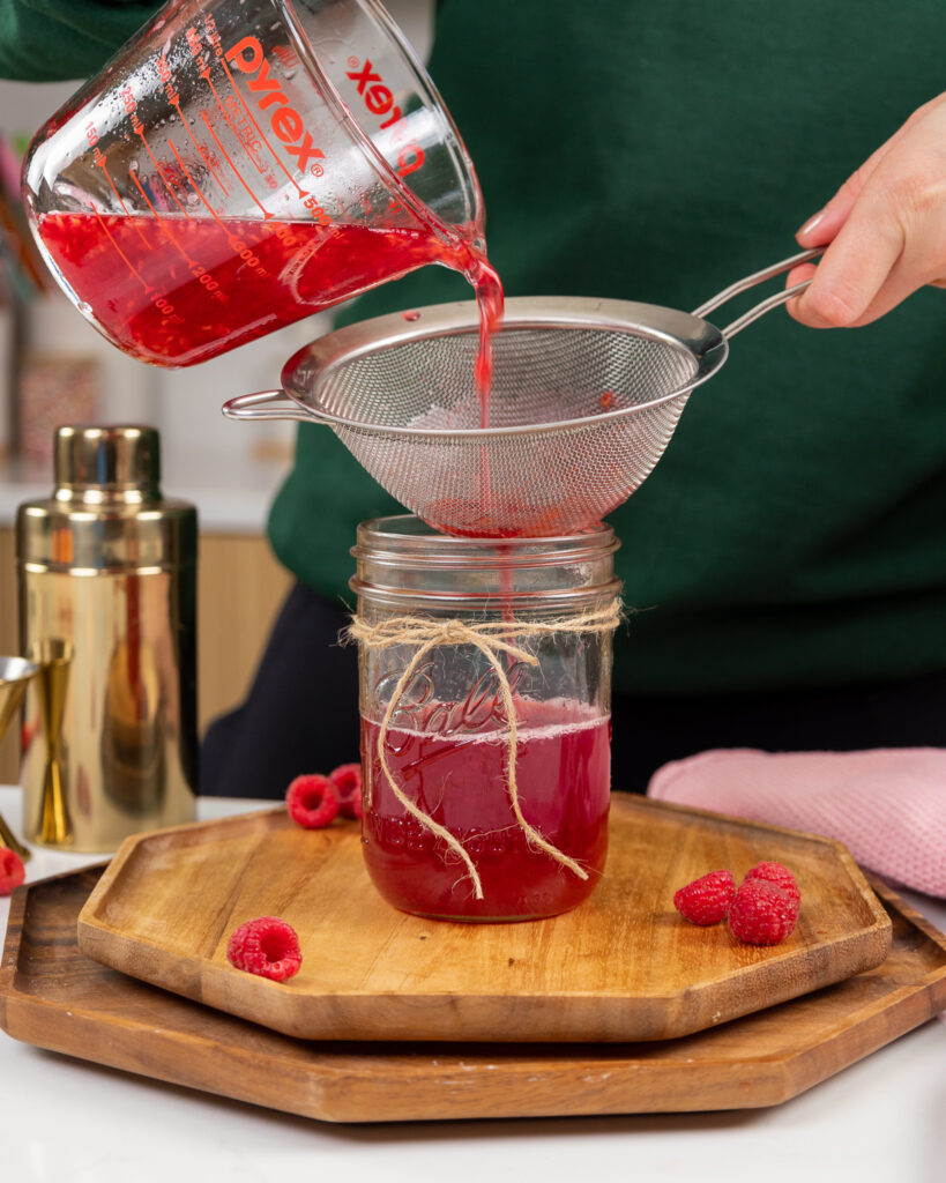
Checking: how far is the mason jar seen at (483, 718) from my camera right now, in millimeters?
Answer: 697 millimeters
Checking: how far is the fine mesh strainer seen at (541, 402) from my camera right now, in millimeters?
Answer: 792 millimeters
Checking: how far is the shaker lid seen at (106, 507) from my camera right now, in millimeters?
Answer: 794 millimeters
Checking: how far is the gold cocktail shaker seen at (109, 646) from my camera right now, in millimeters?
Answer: 797 millimeters
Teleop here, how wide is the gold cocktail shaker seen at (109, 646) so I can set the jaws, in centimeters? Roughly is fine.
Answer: 7 centimeters
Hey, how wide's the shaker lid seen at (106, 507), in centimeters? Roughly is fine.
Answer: 7 centimeters
